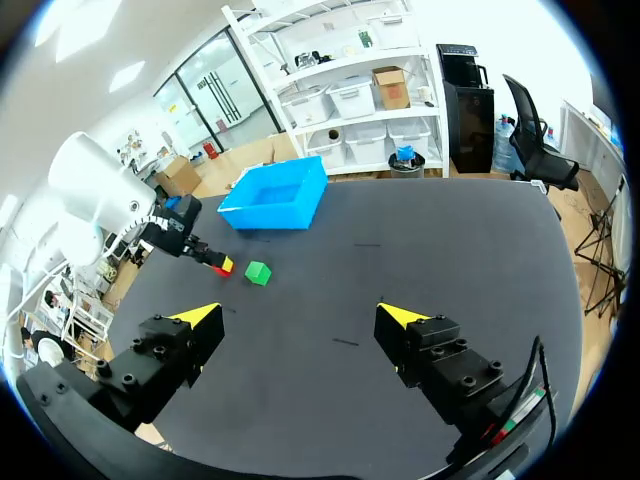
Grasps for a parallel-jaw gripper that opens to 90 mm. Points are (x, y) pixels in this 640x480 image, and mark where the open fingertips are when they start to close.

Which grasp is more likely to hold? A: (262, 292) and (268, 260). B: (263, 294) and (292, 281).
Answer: A

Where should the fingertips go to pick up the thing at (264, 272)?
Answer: [[251, 289], [269, 262]]

